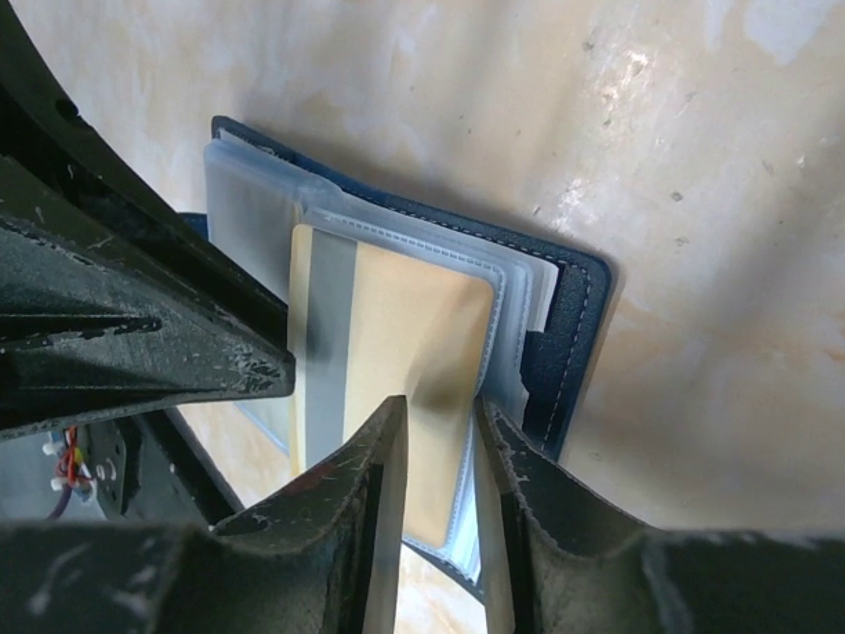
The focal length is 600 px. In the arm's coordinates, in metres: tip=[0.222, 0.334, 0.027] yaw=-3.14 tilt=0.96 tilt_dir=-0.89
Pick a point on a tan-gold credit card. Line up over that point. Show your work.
Tan-gold credit card: at (416, 329)
Where the gripper would land: (443, 406)
Error right in the image ≈ -0.006 m
Error up in the image ≈ 0.019 m
Image right, in the arm's axes = (cos(yaw), sin(yaw)) = (cos(-3.14), sin(-3.14)) = (-1.000, -0.002)
Image up, in the arm's axes = (-sin(yaw), cos(yaw)) = (0.002, -1.000)
Move = error right × image right + error up × image up = -0.006 × (-1.000, -0.002) + 0.019 × (0.002, -1.000) = (0.006, -0.019) m
Target = tip + move = (0.222, 0.334) + (0.006, -0.019) = (0.228, 0.315) m
Distance to move = √(0.006² + (-0.019)²) = 0.01992 m
Lined up before moving (within 0.02 m)? 0.01992 < 0.02, so yes
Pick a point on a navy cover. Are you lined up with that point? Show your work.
Navy cover: at (572, 337)
Where the gripper would land: (443, 406)
Error right in the image ≈ 0.030 m
Error up in the image ≈ 0.020 m
Image right, in the arm's axes = (cos(yaw), sin(yaw)) = (cos(-3.14), sin(-3.14)) = (-1.000, -0.002)
Image up, in the arm's axes = (-sin(yaw), cos(yaw)) = (0.002, -1.000)
Move = error right × image right + error up × image up = 0.030 × (-1.000, -0.002) + 0.020 × (0.002, -1.000) = (-0.030, -0.020) m
Target = tip + move = (0.222, 0.334) + (-0.030, -0.020) = (0.192, 0.314) m
Distance to move = √((-0.030)² + (-0.020)²) = 0.036 m
Lined up (within 0.02 m)? 0.036 ≥ 0.02, so no
